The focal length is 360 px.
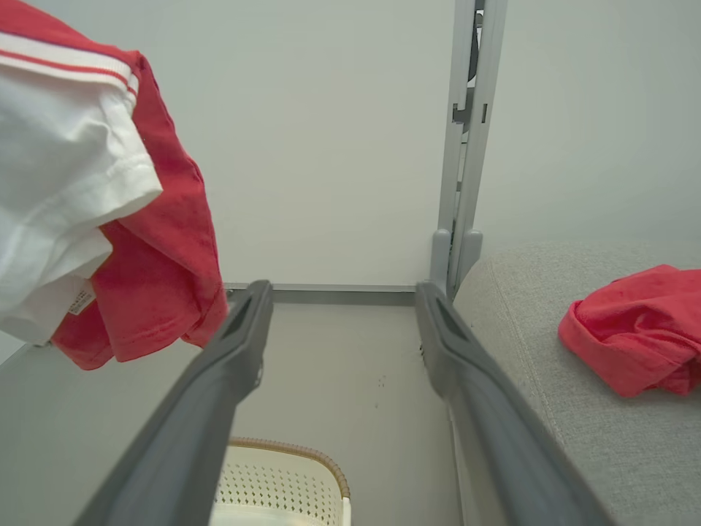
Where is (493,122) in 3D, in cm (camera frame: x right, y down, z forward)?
(27.4, -27.1, 69.9)

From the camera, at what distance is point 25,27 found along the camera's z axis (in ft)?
0.42

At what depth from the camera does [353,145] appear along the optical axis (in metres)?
0.74

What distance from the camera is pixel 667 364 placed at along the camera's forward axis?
0.26 m

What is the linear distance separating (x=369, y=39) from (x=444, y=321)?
69.5 centimetres

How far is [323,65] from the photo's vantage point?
0.67 metres

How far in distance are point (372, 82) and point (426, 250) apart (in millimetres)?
387

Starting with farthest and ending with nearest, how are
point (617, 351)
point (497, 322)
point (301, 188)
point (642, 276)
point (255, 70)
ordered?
point (301, 188), point (255, 70), point (497, 322), point (642, 276), point (617, 351)

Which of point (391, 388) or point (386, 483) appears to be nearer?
point (386, 483)

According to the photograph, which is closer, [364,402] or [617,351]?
[617,351]

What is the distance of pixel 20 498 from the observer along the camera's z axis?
0.56 m

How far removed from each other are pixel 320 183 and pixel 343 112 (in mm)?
156

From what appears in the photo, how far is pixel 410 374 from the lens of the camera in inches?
30.17

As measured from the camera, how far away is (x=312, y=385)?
2.466 feet

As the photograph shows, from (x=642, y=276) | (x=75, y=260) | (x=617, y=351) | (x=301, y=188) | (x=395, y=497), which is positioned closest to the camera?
(x=75, y=260)

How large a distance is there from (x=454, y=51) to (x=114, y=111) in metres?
0.66

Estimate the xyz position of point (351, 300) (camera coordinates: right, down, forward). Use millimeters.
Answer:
(2, 105, 989)

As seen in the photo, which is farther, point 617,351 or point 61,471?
point 61,471

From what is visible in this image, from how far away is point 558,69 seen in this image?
2.112 ft

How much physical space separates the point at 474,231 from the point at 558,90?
1.004ft

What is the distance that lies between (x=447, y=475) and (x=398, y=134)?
0.63m

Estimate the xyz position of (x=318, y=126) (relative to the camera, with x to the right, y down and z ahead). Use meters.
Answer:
(-0.066, -0.281, 0.728)

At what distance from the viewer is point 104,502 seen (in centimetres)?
4.9
